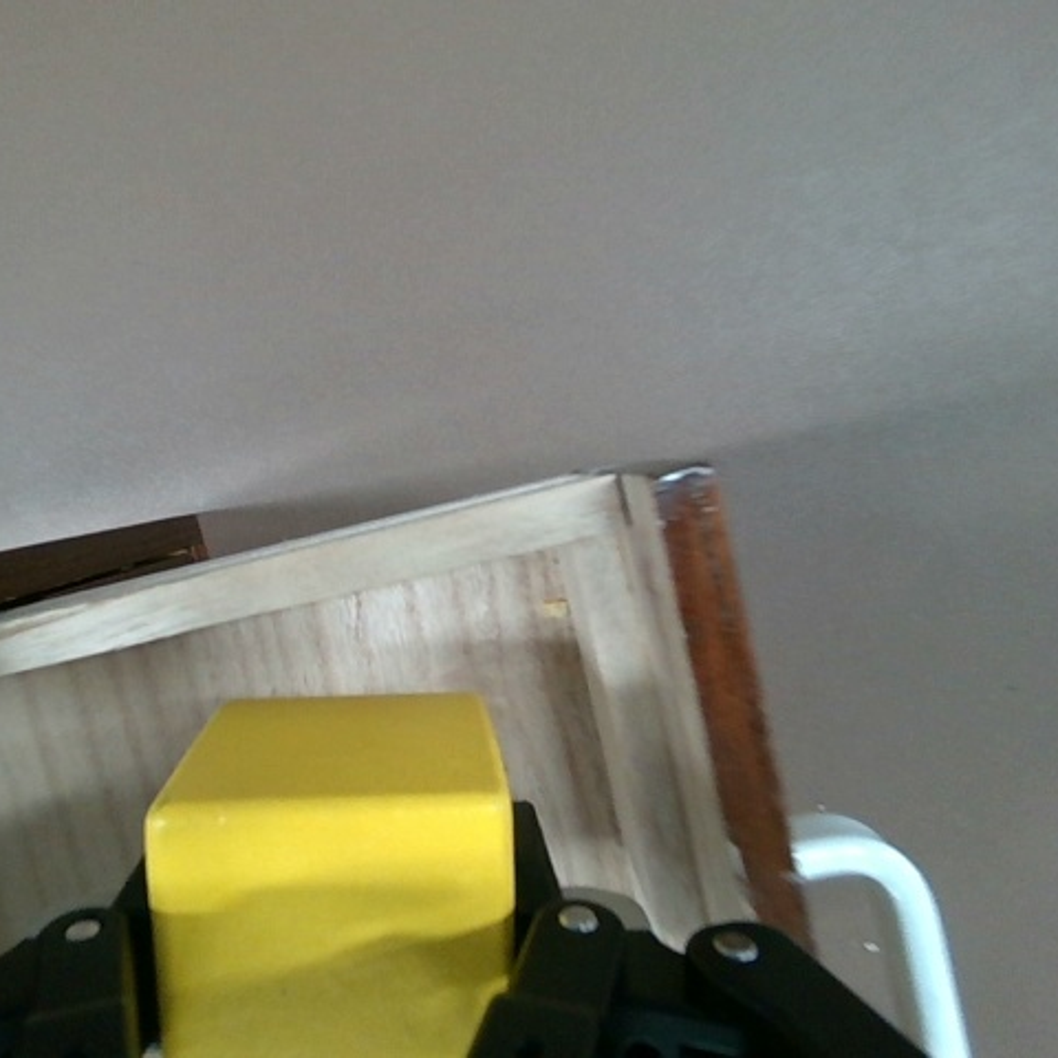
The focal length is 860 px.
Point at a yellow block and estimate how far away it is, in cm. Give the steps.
Position in the image: (327, 847)
Opposite edges: (146, 875), (514, 875)
Apparent span = 514 - 146 = 368 px
Real span ~ 5.1 cm
Depth = focal length * real span / apparent span = 860 * 5.1 / 368 = 11.9 cm
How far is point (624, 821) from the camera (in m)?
0.167
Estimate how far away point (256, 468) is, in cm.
31.3
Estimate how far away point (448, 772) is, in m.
0.125
